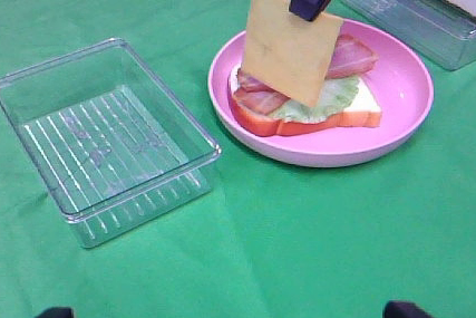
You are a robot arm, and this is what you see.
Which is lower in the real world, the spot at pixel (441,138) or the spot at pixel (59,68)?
The spot at pixel (441,138).
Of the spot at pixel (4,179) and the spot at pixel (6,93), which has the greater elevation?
The spot at pixel (6,93).
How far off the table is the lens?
35.7 centimeters.
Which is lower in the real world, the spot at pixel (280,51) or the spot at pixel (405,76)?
The spot at pixel (405,76).
